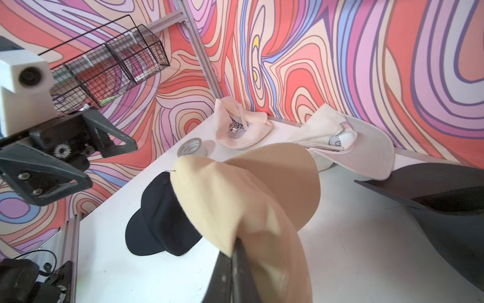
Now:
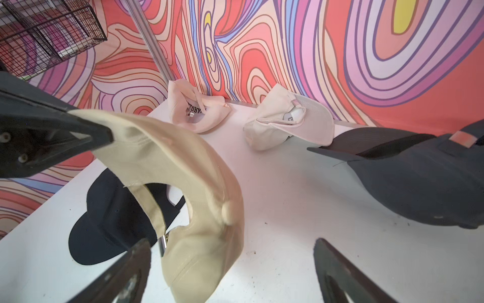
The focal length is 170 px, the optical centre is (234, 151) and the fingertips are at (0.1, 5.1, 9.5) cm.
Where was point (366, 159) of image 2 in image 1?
[432, 211]
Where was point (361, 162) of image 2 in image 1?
[425, 212]
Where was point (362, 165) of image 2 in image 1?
[426, 216]
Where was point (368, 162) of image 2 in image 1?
[436, 215]
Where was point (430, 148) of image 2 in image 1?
out of view
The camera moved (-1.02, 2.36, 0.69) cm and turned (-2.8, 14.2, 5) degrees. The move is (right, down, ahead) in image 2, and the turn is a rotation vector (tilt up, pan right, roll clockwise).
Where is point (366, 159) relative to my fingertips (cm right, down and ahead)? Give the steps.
In image 1: (432, 211)
Lens distortion: small, but non-square pixels can throw off triangulation
Depth by eye ≈ 22.8 cm
Right of the camera = (x - centre x) · depth / focal length = (366 - 234) · 22.8 / 170 = 17.7 cm
Down from the camera = (y - centre y) · depth / focal length = (159 - 151) · 22.8 / 170 = 1.1 cm
Offset = (right, down, depth) - fingertips = (17.7, 1.1, 22.8) - (0.1, 5.1, 9.5) = (17.6, -4.0, 13.3) cm
Is that point where the fingertips would close? no
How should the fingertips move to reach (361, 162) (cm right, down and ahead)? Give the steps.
In image 1: (425, 212)
Lens distortion: small, but non-square pixels can throw off triangulation
Depth by eye ≈ 23.7 cm
Right of the camera ≈ 17.9 cm
Down from the camera ≈ 1.4 cm
Offset = (right, down, depth) - fingertips = (17.9, 1.4, 23.7) - (0.1, 5.1, 9.5) = (17.8, -3.7, 14.2) cm
Is that point where the fingertips would close? no
